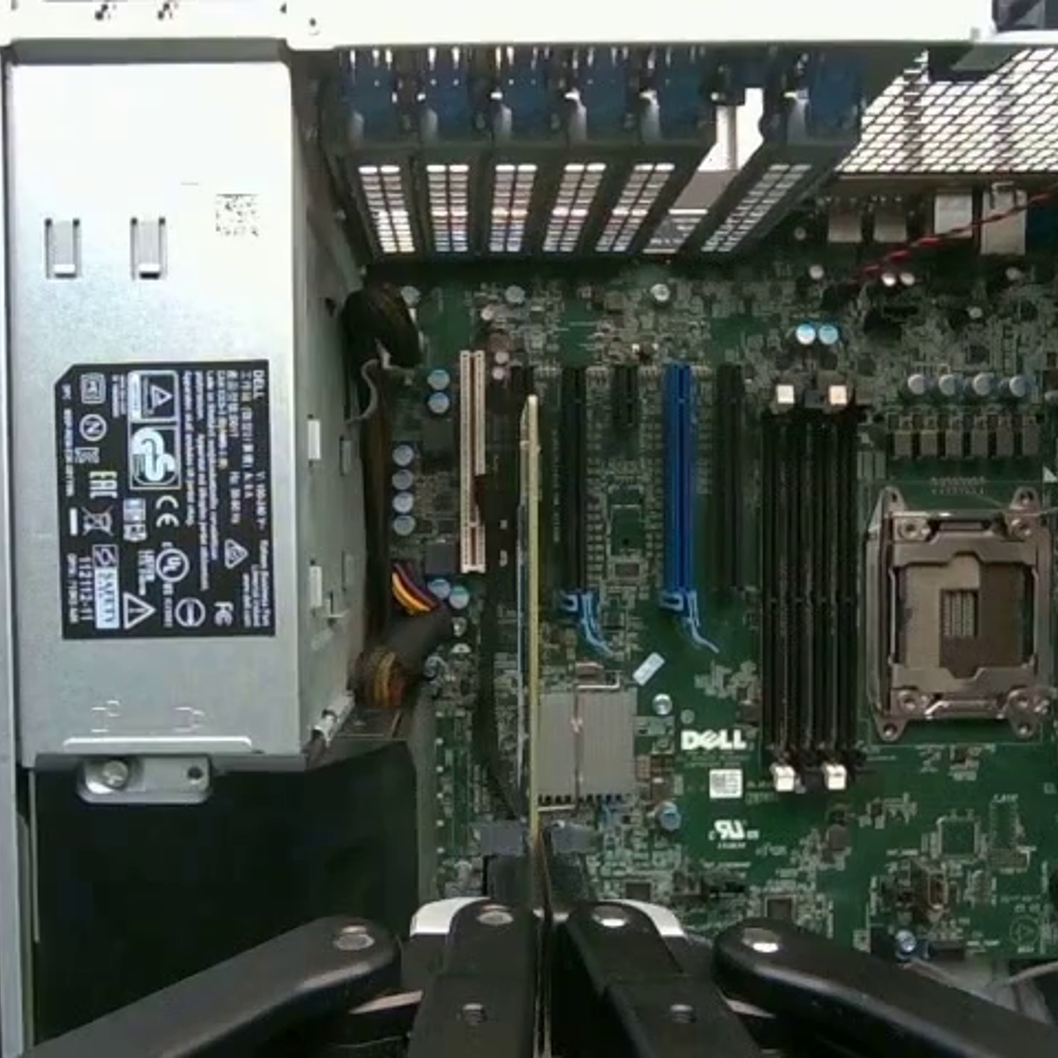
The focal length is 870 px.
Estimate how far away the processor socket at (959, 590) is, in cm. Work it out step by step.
Real span ~ 8.4 cm
Opposite edges: (958, 513), (961, 720)
Span in the image = sqrt((961 - 958)**2 + (720 - 513)**2) = 207 px
Depth = focal length * real span / span in the image = 870 * 8.4 / 207 = 35.3 cm
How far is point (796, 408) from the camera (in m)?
0.34
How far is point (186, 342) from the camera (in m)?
0.20
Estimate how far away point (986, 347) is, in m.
0.35
